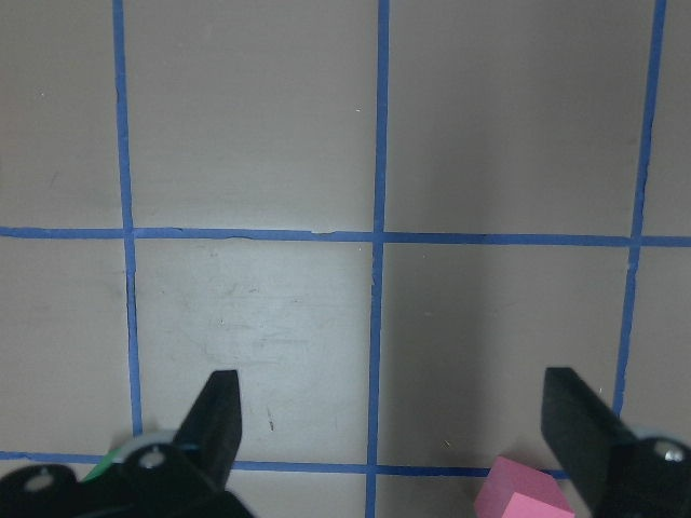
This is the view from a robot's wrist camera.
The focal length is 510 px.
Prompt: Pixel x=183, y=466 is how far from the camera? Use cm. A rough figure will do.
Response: Close to 10 cm.

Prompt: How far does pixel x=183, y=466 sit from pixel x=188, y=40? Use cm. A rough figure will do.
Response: About 44 cm, straight-line.

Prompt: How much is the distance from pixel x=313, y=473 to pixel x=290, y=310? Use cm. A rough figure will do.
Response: Straight line: 17 cm.

